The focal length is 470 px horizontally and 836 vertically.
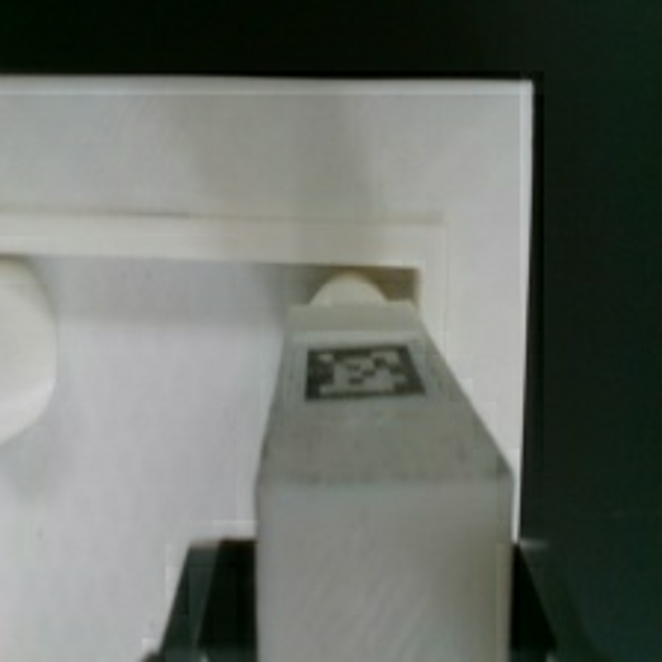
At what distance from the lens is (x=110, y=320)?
0.16 meters

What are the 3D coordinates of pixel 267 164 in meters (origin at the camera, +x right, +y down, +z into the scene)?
(-0.018, -0.024, 0.124)

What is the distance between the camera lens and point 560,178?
0.478 ft

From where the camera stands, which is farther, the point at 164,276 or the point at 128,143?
the point at 164,276

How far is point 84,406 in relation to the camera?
0.525 feet

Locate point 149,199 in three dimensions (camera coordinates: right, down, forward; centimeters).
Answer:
(-5.1, -1.9, 12.8)

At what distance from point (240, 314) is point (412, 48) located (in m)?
0.07

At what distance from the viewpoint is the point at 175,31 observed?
0.15 metres

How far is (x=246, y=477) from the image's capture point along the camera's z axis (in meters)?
0.16

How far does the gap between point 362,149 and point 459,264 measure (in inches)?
1.21

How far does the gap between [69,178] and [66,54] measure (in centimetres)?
3.8

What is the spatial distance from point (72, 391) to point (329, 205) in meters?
0.10

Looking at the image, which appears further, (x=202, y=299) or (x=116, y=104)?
(x=202, y=299)

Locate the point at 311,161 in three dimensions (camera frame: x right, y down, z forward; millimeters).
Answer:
(-6, -25, 123)

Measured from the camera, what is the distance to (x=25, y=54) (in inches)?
6.03

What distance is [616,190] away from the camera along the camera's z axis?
5.70 inches

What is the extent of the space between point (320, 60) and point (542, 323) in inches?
3.34

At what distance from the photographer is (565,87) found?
0.470 feet

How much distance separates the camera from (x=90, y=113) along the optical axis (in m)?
0.13

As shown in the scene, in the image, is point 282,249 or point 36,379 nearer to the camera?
point 282,249

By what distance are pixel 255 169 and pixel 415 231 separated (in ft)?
0.14
